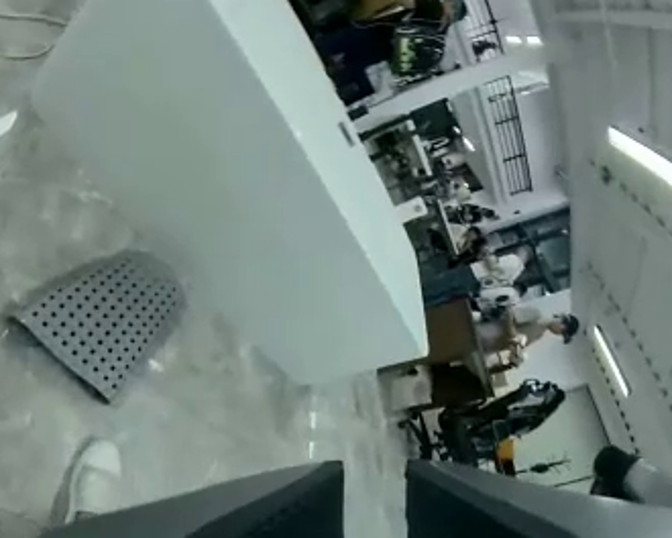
Tell me the distance from the viewpoint to the mat located at (104, 323). Answer in metres. Roughly is fine.
0.6 meters
Let me know the depth of pixel (475, 359). Answer in metres. Roughly is fine.
2.0 meters
quick q: pixel (442, 84) farther from cam than pixel (624, 111)?
yes
In this picture, how far from the camera is pixel (145, 384), in metres? Roughly is fine.
0.7 meters
